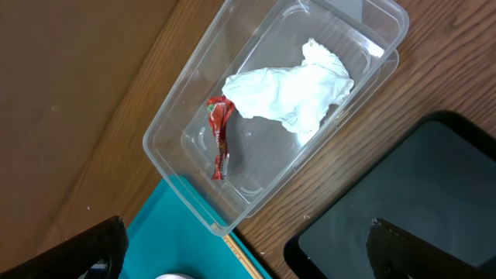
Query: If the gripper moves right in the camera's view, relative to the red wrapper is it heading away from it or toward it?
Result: away from it
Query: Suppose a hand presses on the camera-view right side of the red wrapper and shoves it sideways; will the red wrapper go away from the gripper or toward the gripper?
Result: away from the gripper
